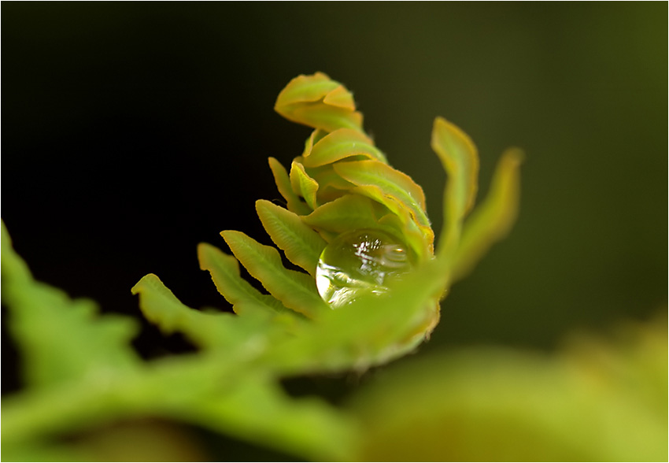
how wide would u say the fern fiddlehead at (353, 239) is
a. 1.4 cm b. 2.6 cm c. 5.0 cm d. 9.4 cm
a
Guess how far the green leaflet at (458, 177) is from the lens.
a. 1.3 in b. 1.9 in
b
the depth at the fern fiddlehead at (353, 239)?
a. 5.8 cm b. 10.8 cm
a
